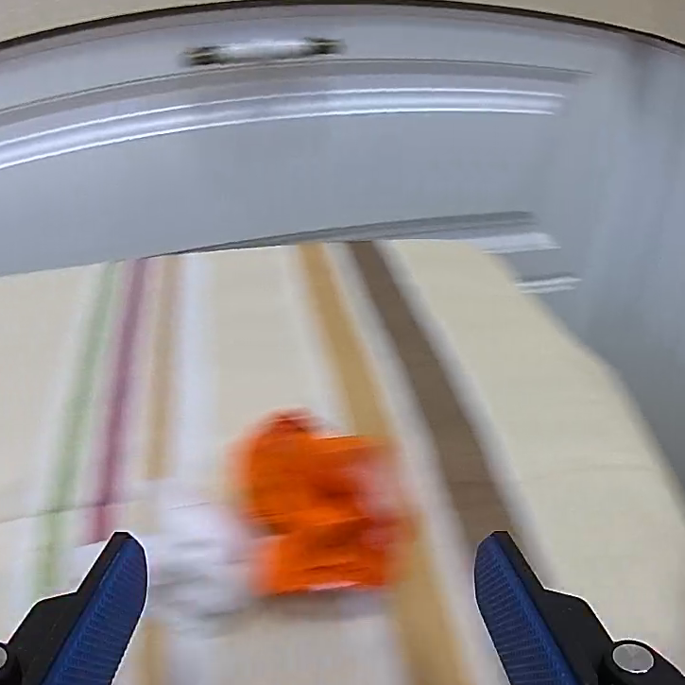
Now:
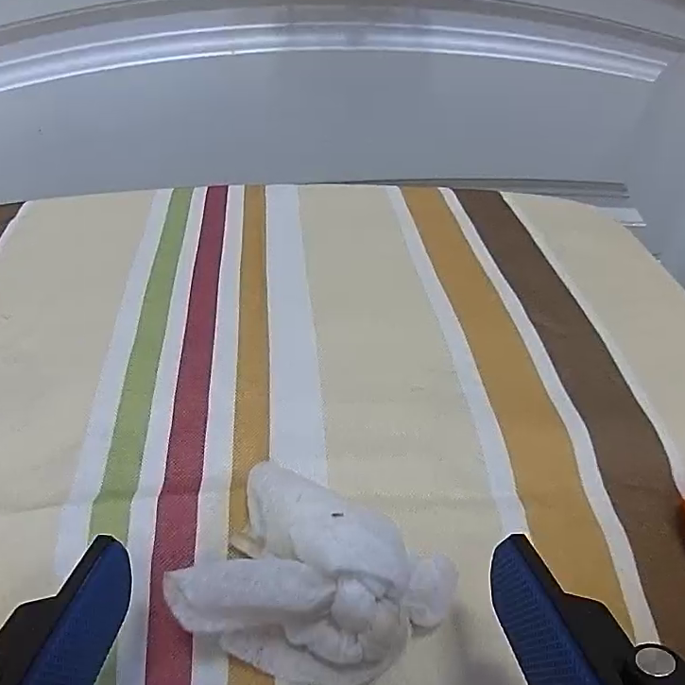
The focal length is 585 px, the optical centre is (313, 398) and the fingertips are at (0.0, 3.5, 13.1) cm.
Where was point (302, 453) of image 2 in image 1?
[193, 476]
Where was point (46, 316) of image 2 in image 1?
[6, 377]
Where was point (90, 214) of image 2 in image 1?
[38, 290]
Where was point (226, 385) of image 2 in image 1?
[138, 427]
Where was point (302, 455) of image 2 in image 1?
[193, 478]
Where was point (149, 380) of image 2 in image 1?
[79, 426]
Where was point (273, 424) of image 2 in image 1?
[175, 456]
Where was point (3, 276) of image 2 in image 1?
out of view
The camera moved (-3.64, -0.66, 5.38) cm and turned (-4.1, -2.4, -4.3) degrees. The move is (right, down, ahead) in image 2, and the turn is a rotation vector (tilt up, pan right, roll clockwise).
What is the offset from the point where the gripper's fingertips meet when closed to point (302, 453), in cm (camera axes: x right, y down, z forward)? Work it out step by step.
In image 1: (193, 476)
Lens distortion: small
Without the rotation = (193, 476) rotated by (4.1, 2.4, 4.3) degrees = (215, 425)
Shift in x = 215 - 302 = -87 px
Pixels from centre = 215 - 313 = -98 px
Depth = (focal length * move right - pixels from centre * move ahead) / shift = (585 * (-3.64) - (-98) * 5.38) / (-87) = (-2129.4 - (-527.24)) / (-87) = -1602.16 / (-87) = 18.4 cm
Right of the camera = (x - centre x) * depth / focal length = (302 - 313) * 18.4 / 585 = -0.3 cm
Down from the camera = (y - centre y) * depth / focal length = (453 - 398) * 18.4 / 585 = 1.7 cm
From the fingertips = (right, down, depth) - fingertips = (-0.3, 1.7, 18.4) - (0.0, 3.5, 13.1) = (-0.3, -1.8, 5.3) cm
Between the fingers? no
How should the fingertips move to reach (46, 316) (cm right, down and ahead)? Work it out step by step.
In image 1: (6, 377)
Lens distortion: too large to triangulate
Depth by eye ~ 23.1 cm
Right of the camera ~ -11.5 cm
Down from the camera ~ -3.5 cm
From the fingertips = (right, down, depth) - fingertips = (-11.5, -3.5, 23.1) - (0.0, 3.5, 13.1) = (-11.5, -7.0, 10.0) cm
Between the fingers? no
